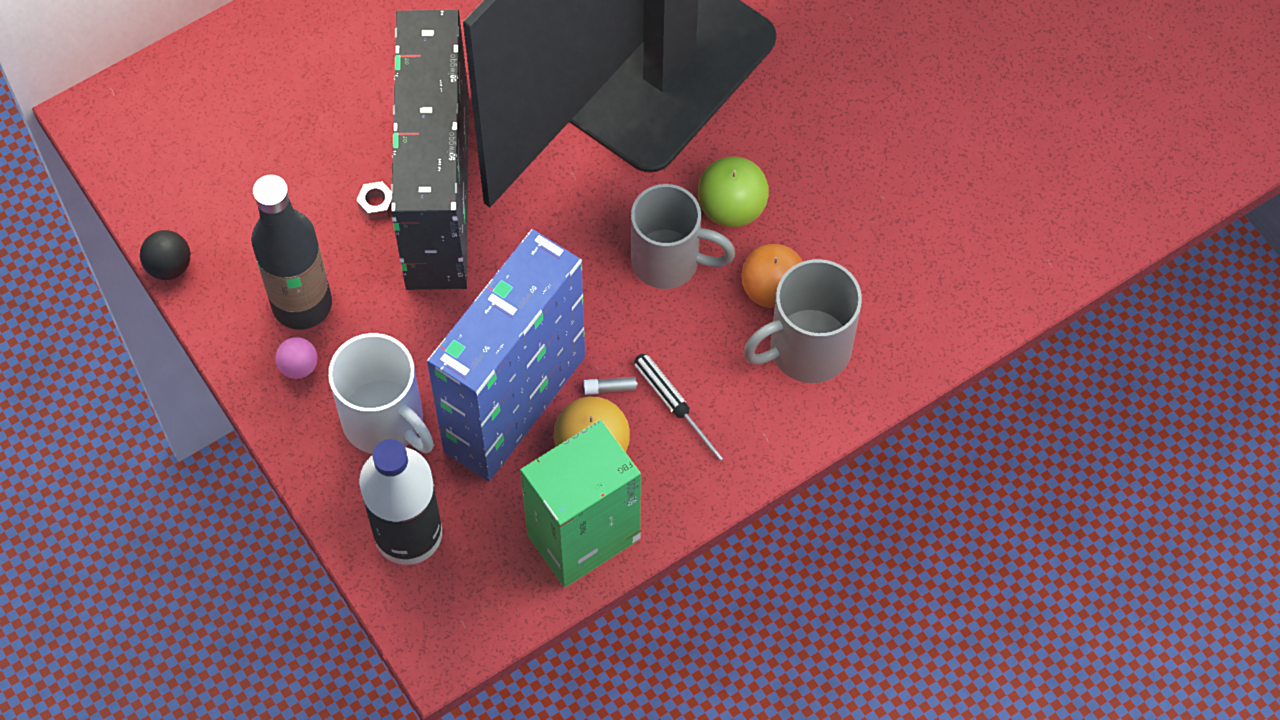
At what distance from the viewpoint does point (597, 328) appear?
7.853ft

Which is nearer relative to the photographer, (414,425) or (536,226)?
(414,425)

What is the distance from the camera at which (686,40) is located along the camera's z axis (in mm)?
2458

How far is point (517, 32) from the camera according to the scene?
2156 millimetres

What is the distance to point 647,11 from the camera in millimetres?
2377

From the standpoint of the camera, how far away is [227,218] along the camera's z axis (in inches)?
96.13

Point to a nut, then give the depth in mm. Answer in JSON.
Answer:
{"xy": [373, 192], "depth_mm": 2445}

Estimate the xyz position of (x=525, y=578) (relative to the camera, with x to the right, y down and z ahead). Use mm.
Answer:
(-107, 204, 2287)

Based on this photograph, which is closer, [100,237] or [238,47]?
[238,47]

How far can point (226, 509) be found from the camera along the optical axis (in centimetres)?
332.5

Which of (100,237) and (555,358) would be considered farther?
(100,237)

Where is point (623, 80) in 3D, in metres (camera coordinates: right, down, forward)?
(-0.017, -0.284, 2.497)

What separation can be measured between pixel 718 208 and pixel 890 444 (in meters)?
1.043

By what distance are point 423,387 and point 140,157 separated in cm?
38.7

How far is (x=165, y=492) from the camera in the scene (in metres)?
3.335

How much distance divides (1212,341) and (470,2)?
4.474ft

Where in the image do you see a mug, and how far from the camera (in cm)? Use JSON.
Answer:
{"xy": [378, 393], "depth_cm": 236.0}

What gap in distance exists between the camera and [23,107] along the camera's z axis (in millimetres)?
2484

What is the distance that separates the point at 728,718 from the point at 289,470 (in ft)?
3.443
